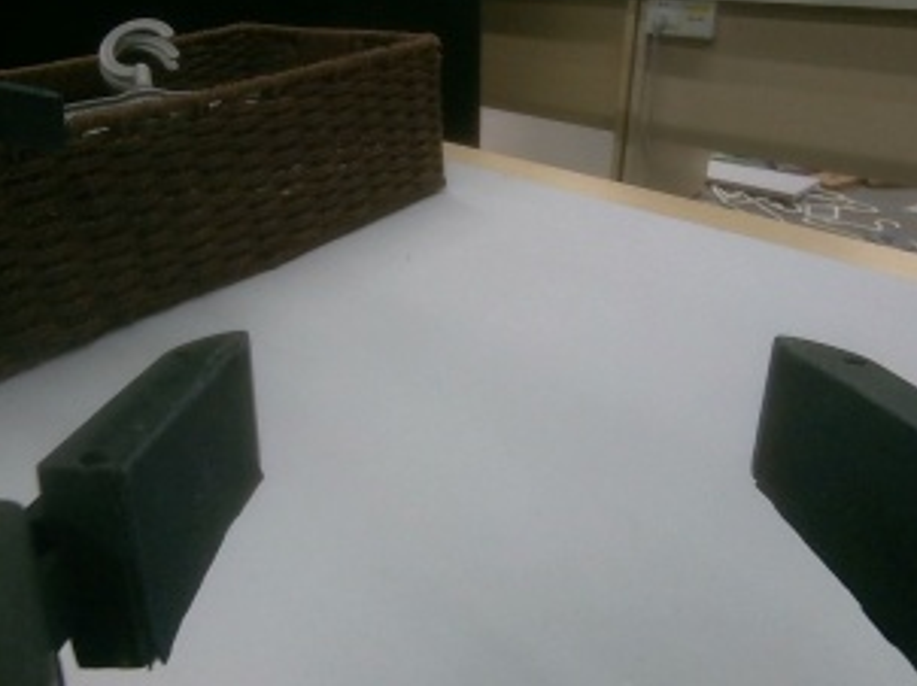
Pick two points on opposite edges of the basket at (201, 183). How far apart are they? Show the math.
Physical size ≈ 11.6 cm
Edges: (113, 107), (199, 292)
Size in the image = √((199 - 113)² + (292 - 107)²) = 204 px
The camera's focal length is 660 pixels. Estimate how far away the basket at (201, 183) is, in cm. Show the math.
Distance from the camera = focal length · physical size / size in the image = 660 · 11.6 / 204 = 37.5 cm
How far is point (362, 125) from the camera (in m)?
0.475
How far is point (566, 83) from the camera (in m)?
1.797
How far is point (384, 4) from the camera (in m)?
0.924
